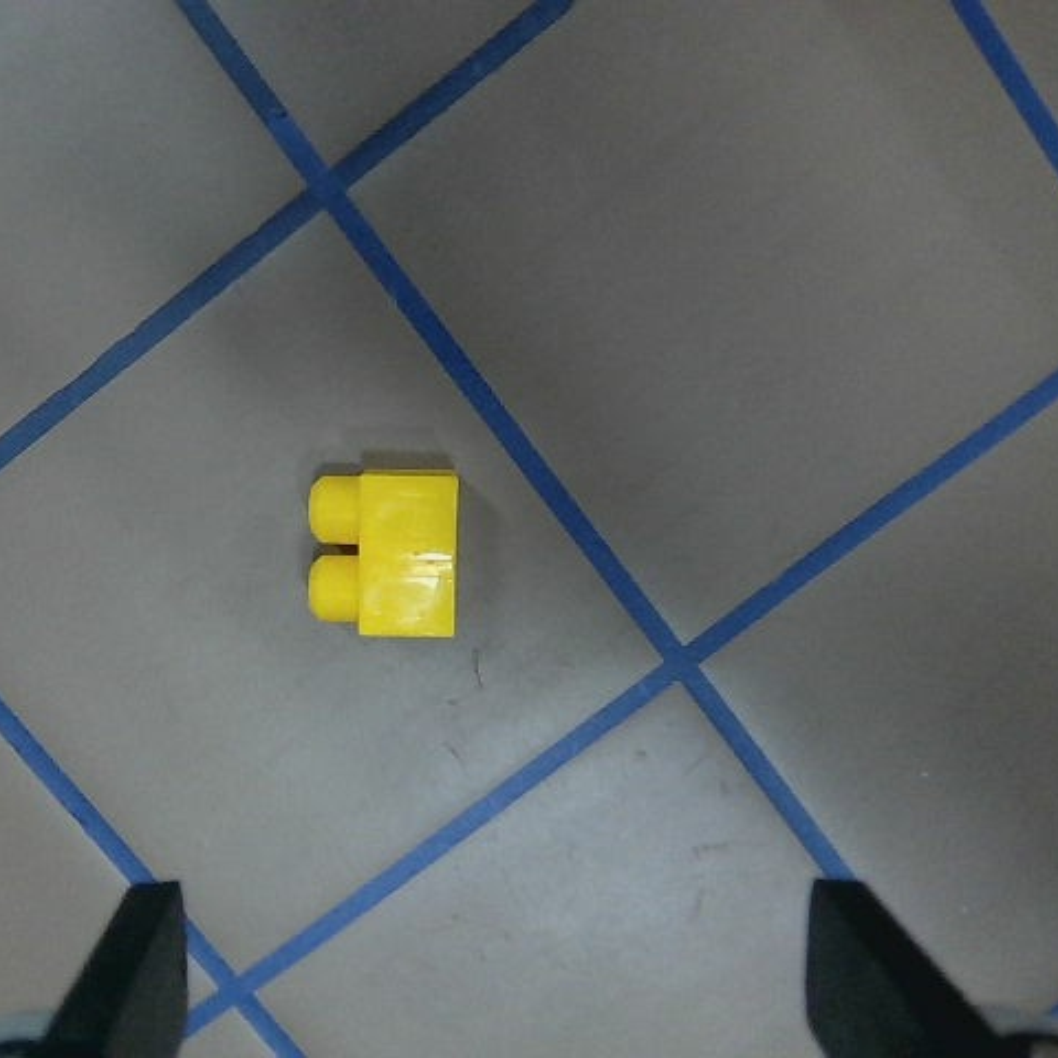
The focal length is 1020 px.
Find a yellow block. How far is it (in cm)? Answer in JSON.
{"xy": [395, 516], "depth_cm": 38.7}
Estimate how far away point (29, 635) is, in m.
0.420
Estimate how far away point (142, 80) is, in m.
0.388
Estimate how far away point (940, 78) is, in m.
0.395
